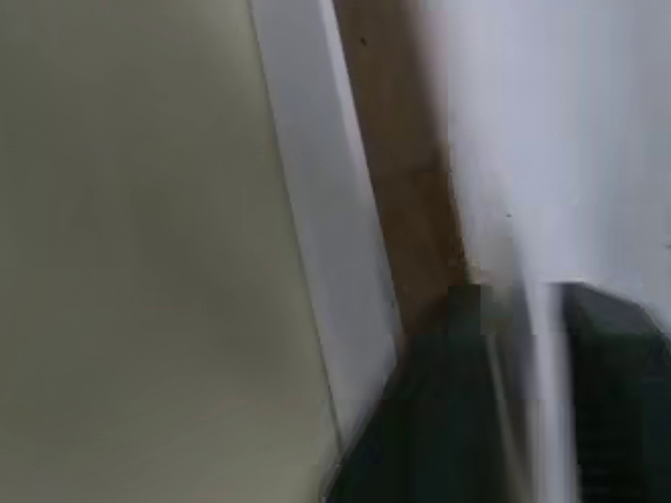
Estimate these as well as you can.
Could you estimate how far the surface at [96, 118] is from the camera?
13.1 cm
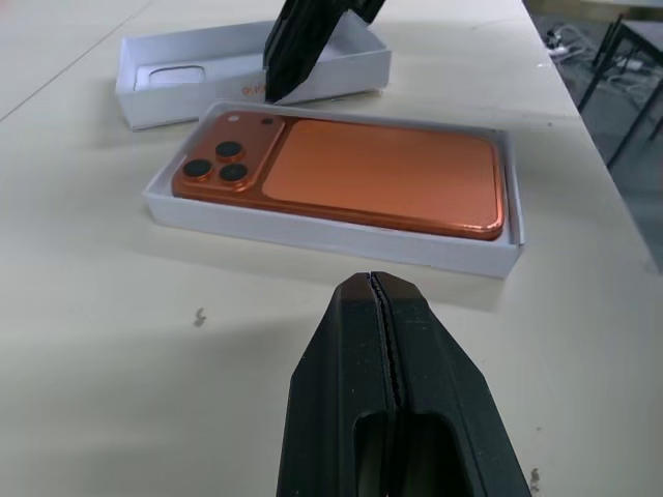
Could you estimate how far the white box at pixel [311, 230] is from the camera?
19.0 cm
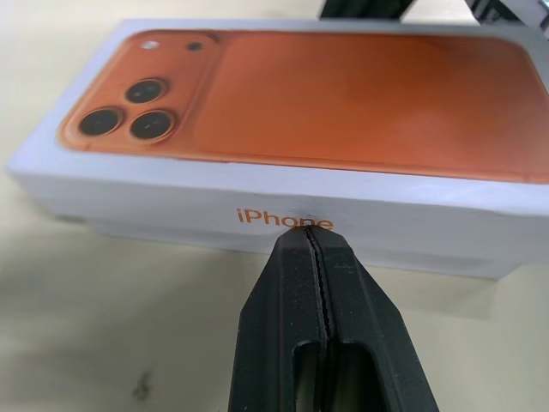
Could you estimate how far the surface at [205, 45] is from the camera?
12.9 cm
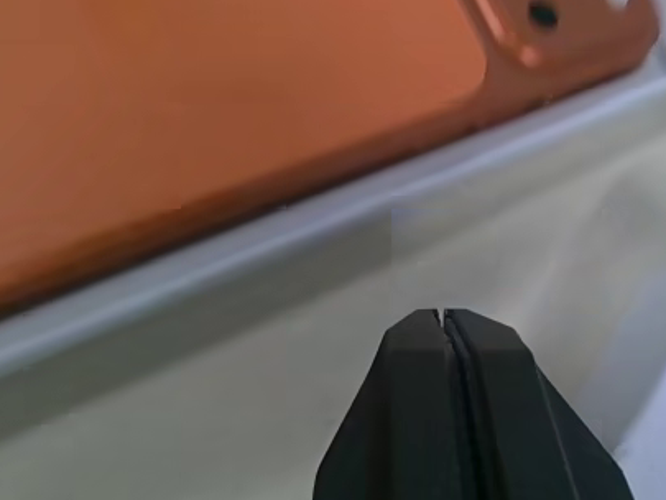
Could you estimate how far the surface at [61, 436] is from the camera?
11.2 cm
